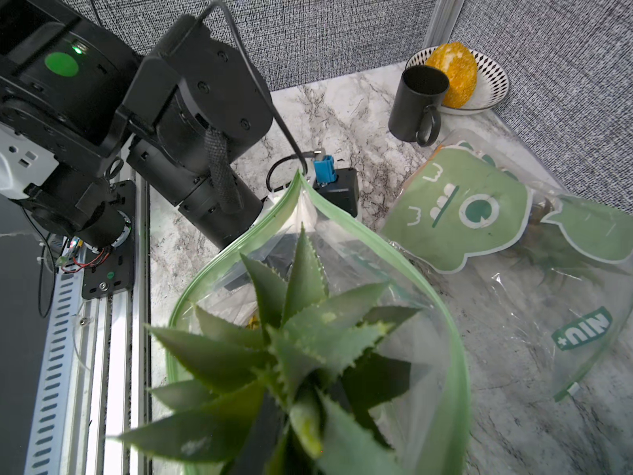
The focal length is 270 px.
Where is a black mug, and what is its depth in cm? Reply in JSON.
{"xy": [423, 86], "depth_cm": 49.3}
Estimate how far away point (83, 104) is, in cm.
17.3
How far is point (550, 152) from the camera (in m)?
0.51
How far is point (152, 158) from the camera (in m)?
0.20
